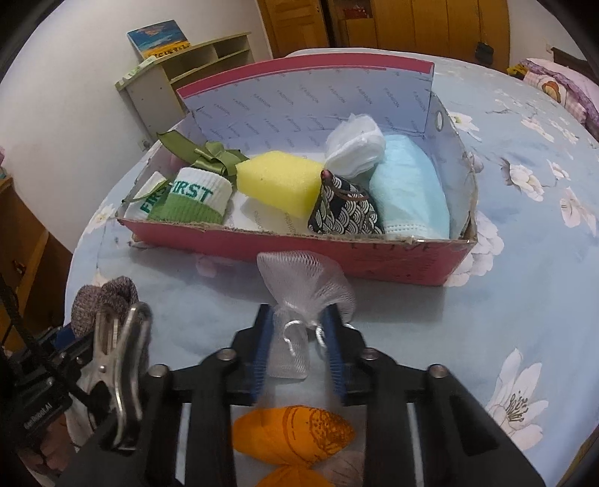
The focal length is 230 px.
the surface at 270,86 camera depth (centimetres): 18.9
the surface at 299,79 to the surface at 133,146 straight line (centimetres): 146.6
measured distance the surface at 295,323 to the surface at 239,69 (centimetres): 23.5
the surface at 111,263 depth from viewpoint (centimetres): 19.4
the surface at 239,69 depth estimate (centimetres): 17.2
